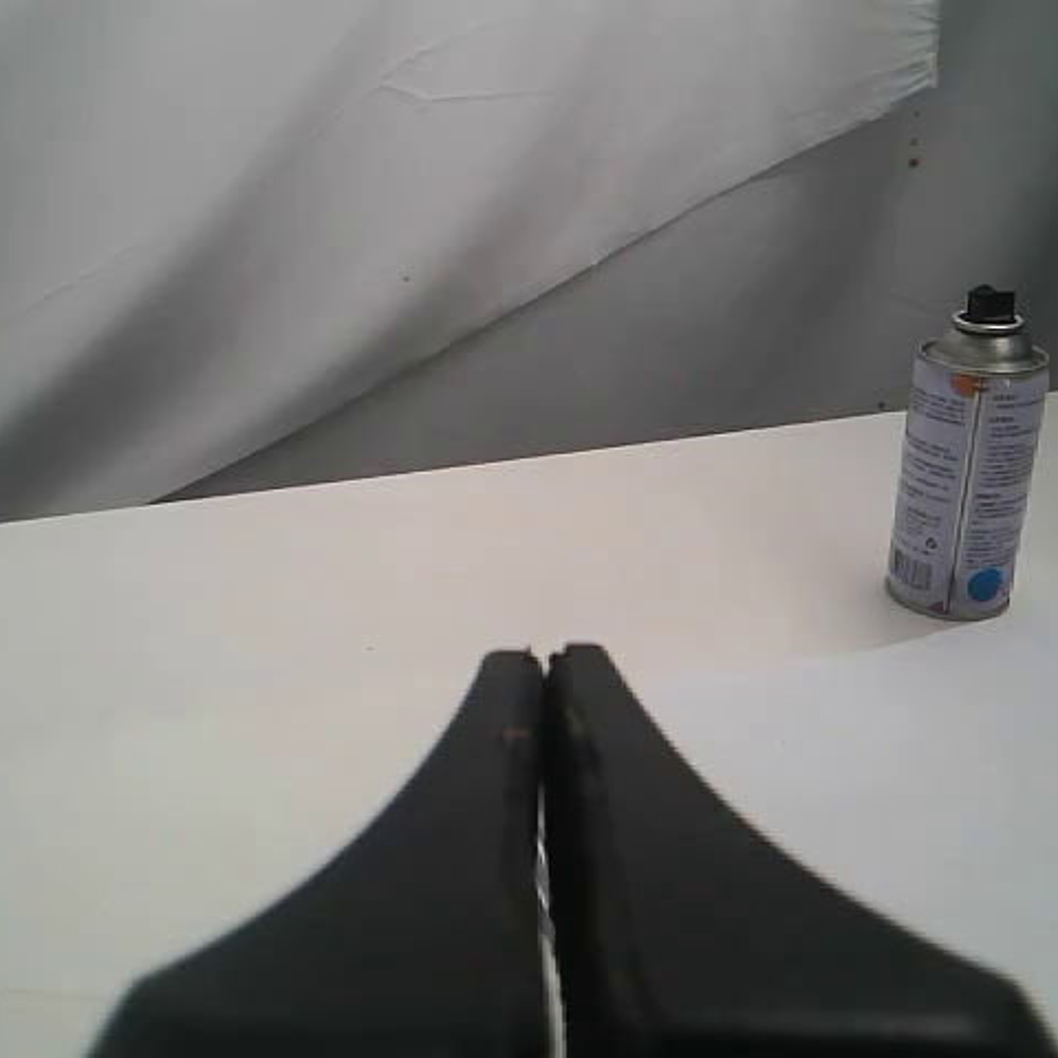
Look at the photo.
est. length of the can at <973, 488>: 164 millimeters
the can at <973, 488> z distance from camera: 509 millimeters
